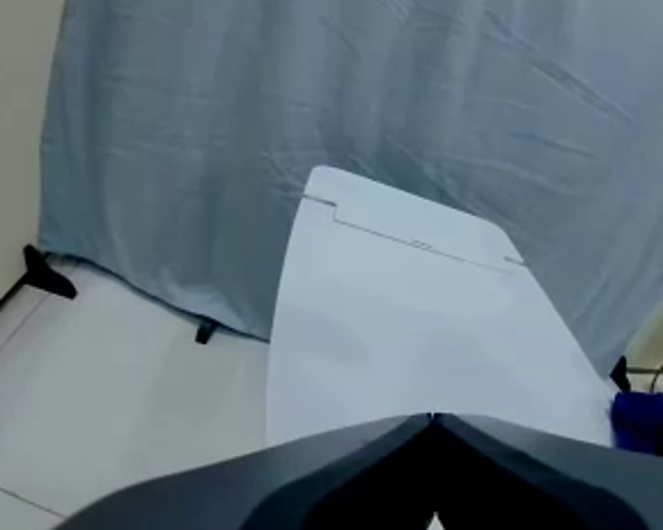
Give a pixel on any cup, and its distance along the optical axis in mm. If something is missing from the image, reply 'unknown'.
unknown
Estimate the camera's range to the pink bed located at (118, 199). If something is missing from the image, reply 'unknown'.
unknown
How far apart are the cloth located at (638, 418) and point (524, 294) in real space, point to point? If something is missing from the image, reply 'unknown'.
Roughly 240mm.
